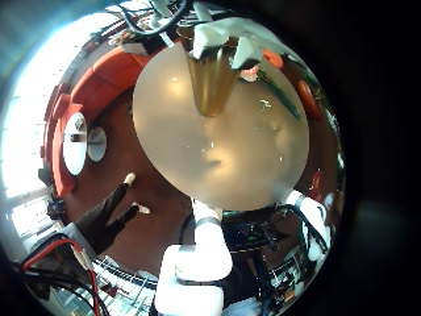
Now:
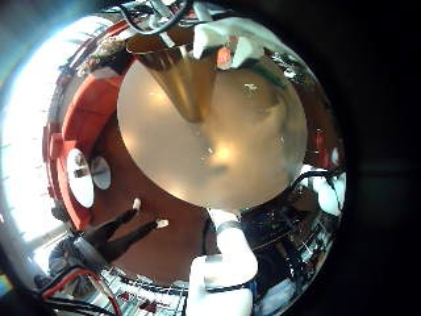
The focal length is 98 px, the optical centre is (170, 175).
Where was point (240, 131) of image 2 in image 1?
[244, 137]
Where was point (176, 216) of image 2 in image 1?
[159, 206]
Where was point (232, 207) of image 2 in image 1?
[217, 205]
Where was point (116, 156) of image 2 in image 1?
[117, 131]
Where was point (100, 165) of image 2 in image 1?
[99, 136]
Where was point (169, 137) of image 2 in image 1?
[178, 122]
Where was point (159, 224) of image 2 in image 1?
[141, 210]
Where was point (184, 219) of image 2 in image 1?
[166, 211]
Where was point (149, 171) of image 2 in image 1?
[149, 149]
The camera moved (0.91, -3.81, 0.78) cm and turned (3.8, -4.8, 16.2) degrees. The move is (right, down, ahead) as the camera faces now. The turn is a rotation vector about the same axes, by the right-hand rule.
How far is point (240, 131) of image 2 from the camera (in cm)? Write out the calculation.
Match in image 1: (244, 137)
Lens distortion: too large to triangulate
Depth by eye ≈ 25.8 cm
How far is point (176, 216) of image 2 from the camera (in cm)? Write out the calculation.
Match in image 1: (159, 206)
Lens distortion: small
With the camera's turn undone = (159, 206) rotated by (-3.8, 4.8, -16.2) degrees = (177, 214)
Parallax in y = 214 - 216 = -2 px, too small to triangulate
Depth by eye ≈ 132.5 cm
